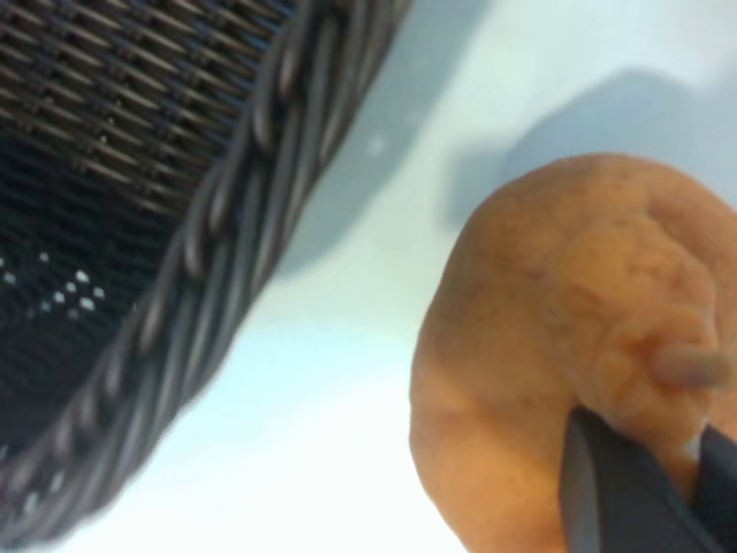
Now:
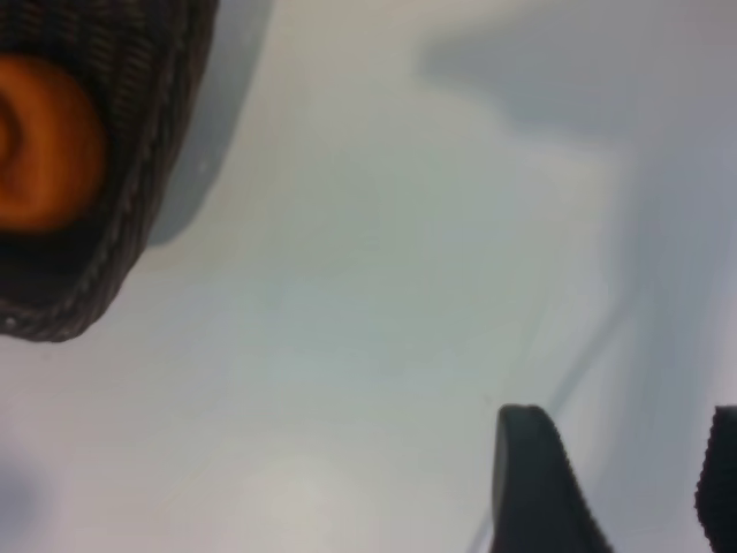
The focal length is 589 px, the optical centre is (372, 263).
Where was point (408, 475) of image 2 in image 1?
out of view
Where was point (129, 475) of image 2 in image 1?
out of view
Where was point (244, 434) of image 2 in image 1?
out of view
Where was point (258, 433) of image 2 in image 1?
out of view
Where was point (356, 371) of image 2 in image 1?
out of view
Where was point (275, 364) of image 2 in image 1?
out of view
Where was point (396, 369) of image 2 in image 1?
out of view
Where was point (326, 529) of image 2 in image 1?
out of view
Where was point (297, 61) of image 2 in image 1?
out of view
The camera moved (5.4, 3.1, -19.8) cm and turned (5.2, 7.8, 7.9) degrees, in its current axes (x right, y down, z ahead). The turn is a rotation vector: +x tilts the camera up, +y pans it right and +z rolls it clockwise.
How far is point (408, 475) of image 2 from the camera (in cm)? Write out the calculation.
In image 1: out of view, so can't triangulate
Depth ≈ 29.3 cm
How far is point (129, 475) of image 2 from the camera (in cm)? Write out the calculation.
In image 1: out of view, so can't triangulate
Depth ≈ 30.3 cm
